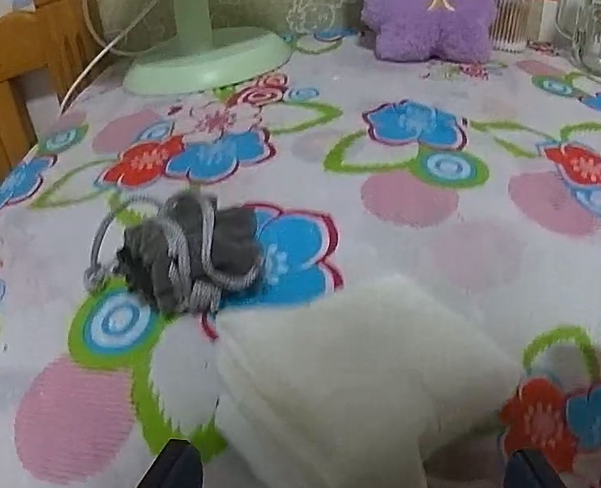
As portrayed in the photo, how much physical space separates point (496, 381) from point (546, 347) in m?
0.049

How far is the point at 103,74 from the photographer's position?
52.2 centimetres

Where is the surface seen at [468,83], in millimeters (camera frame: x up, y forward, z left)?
(149, 404, -146)

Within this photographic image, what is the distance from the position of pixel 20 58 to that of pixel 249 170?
0.447 metres

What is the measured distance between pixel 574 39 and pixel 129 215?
49.8cm

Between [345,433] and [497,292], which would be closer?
[345,433]

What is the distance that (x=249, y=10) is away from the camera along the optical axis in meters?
0.552

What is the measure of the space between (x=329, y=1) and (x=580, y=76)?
0.995 feet

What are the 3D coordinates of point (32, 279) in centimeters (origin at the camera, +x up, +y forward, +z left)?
(-1.4, 23.7, 14.7)

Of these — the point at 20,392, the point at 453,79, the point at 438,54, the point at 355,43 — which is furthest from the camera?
the point at 355,43

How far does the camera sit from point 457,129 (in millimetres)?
326

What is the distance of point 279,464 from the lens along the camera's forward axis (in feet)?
0.410

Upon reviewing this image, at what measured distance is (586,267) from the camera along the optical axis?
210mm

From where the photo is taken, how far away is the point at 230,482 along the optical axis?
14.5 cm

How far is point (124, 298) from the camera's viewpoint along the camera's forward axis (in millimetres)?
218

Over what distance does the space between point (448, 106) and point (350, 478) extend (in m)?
0.319

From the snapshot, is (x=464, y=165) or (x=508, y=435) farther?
(x=464, y=165)

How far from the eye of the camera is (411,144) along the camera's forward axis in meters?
0.311

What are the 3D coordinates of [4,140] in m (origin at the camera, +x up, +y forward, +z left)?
(0.163, 0.593, 0.423)

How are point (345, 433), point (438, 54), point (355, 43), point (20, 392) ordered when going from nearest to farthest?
point (345, 433) < point (20, 392) < point (438, 54) < point (355, 43)

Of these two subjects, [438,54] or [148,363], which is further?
[438,54]

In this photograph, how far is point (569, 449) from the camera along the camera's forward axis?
0.139m

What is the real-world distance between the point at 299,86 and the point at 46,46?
0.351 m
